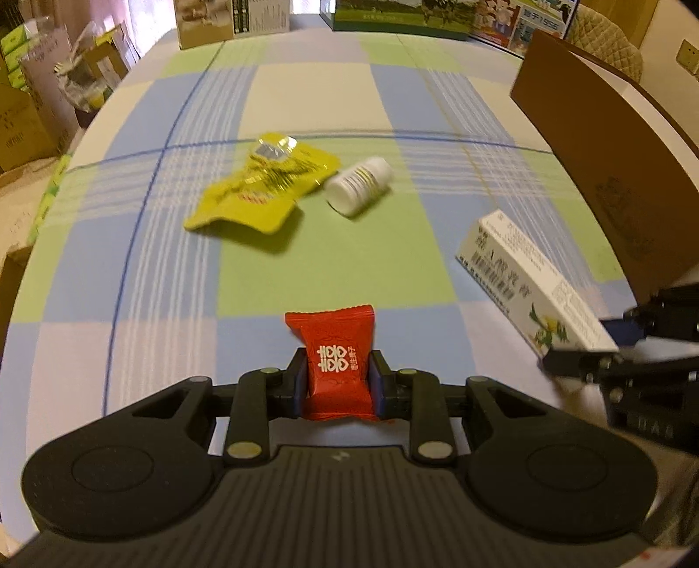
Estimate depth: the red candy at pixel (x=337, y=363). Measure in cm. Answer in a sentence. The range from the camera to the red candy at pixel (x=337, y=363) is 13.8 centimeters.
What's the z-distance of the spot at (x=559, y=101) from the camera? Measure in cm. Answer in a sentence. The distance between the lens and the spot at (x=559, y=101) is 27.0 centimeters.
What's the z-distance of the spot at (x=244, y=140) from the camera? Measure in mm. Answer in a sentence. From where the picture was taken, the spot at (x=244, y=140) is about 261 millimeters away.
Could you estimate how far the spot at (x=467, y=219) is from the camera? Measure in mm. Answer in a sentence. In this image, the depth of the spot at (x=467, y=219) is roughly 233 millimeters.
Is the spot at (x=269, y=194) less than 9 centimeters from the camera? no
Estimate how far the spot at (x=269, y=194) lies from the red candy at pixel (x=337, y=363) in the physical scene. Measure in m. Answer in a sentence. The distance separating the red candy at pixel (x=337, y=363) and the spot at (x=269, y=194) is roughly 0.121 meters.
